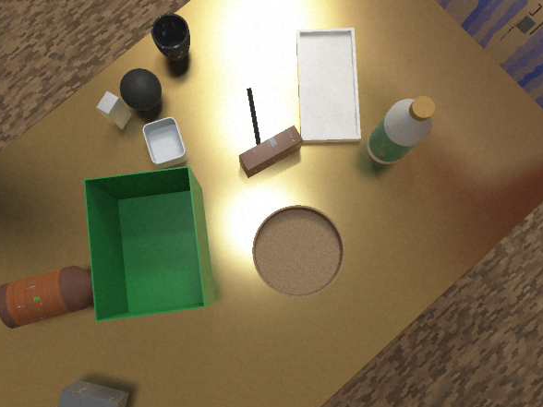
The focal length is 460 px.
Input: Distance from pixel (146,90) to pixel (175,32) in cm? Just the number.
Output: 13
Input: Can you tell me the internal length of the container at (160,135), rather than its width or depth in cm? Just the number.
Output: 7
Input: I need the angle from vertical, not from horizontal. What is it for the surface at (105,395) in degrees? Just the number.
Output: 1
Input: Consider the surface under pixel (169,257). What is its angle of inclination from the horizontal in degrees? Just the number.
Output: 0
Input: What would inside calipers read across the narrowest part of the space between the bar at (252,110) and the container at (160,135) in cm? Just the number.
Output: 12
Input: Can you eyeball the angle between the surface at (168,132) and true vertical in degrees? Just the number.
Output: 90
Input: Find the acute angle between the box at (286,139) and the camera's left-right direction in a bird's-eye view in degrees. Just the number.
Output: 30
